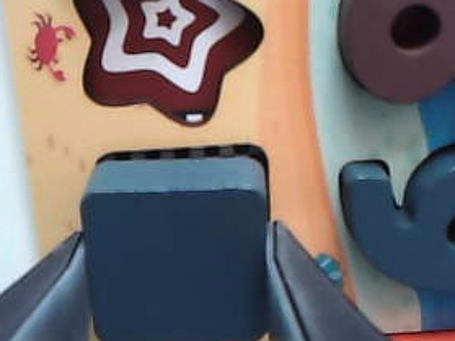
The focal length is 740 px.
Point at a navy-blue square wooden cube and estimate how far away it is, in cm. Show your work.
Location: (173, 227)
Opposite edges: (85, 253), (264, 247)
Apparent span = sqrt((264 - 85)**2 + (253 - 247)**2) = 179 px
Physical span ~ 2.8 cm
Depth = focal length * physical span / apparent span = 740 * 2.8 / 179 = 11.6 cm
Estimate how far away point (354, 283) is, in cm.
15.5
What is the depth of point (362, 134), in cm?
14.5
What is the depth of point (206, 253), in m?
0.115
